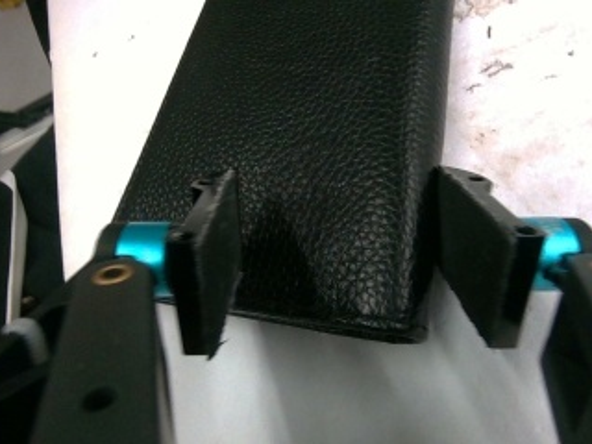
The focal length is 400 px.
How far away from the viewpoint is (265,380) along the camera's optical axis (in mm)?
106

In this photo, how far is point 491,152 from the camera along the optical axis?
113mm

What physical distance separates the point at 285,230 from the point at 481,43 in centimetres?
9.5

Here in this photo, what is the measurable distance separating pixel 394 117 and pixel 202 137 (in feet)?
0.183

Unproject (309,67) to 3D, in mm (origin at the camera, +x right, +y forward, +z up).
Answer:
(4, 115, 44)

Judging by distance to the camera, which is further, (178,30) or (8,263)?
(8,263)

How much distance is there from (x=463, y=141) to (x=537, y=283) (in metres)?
0.056

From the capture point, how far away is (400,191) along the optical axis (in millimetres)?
90

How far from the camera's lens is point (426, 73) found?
0.368 ft

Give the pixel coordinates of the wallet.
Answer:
(320, 139)

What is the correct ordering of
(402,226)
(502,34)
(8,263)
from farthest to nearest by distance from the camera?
(8,263) → (502,34) → (402,226)

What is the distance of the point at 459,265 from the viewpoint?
0.079m

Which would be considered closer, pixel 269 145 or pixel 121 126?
pixel 269 145

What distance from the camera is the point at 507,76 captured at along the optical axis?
0.122 metres

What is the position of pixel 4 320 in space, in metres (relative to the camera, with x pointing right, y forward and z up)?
(-0.162, 0.226, -0.055)

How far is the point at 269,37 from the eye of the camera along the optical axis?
0.426 ft

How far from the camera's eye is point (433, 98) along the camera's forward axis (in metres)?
0.111

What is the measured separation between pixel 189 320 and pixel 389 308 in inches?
1.62
